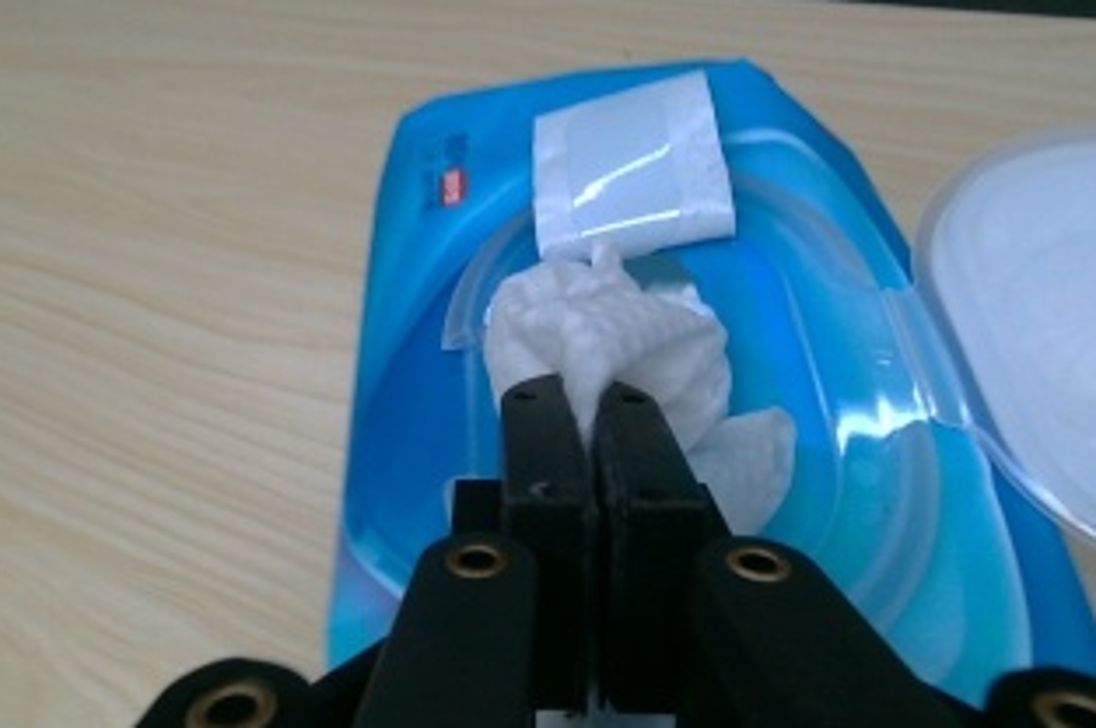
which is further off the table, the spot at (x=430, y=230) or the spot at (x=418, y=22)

spot at (x=430, y=230)

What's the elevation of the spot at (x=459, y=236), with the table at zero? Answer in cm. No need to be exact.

7

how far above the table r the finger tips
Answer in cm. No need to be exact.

8

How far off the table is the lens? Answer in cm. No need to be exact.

18

